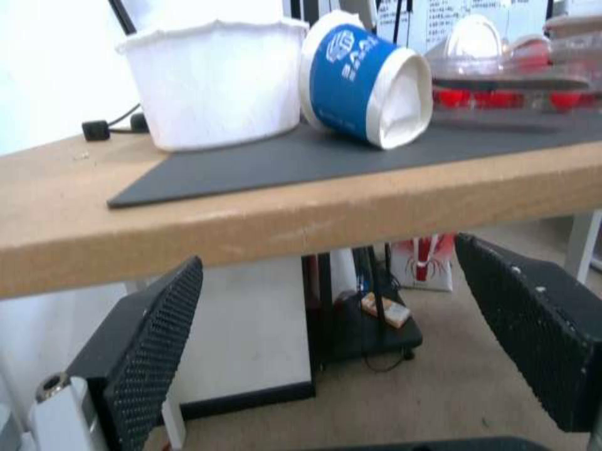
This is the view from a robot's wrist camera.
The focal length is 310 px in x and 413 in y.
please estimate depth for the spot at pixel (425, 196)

It's 16.4 cm away.

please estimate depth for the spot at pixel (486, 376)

It's 102.4 cm away.

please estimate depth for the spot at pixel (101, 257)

It's 15.9 cm away.

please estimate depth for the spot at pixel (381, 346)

It's 107.3 cm away.

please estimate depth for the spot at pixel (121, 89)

It's 72.5 cm away.

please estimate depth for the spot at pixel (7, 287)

It's 15.8 cm away.

